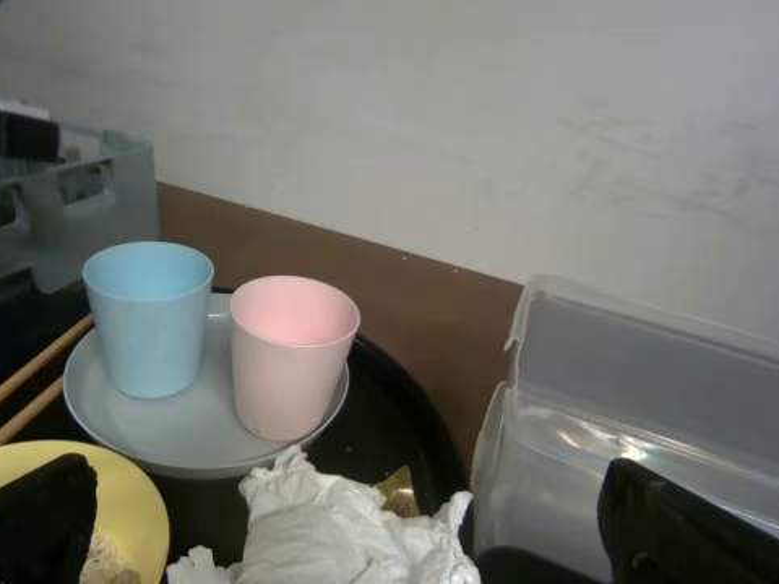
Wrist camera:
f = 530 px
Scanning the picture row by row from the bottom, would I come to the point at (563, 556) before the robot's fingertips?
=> Yes.
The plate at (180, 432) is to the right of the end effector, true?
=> No.
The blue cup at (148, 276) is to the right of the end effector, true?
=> No.
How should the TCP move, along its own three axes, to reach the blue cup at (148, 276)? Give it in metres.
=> You'd move 0.133 metres left, 0.067 metres down and 0.252 metres forward.
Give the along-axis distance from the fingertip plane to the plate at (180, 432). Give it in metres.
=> 0.190 metres in the pointing direction.
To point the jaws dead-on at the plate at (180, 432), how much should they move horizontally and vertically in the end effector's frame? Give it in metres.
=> Aligning the claw with the plate at (180, 432) in gripper coordinates takes 0.104 metres left and 0.147 metres down.
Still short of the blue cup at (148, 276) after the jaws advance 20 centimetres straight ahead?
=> Yes.
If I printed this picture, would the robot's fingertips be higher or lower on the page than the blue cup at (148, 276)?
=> The robot's fingertips are lower in the picture.
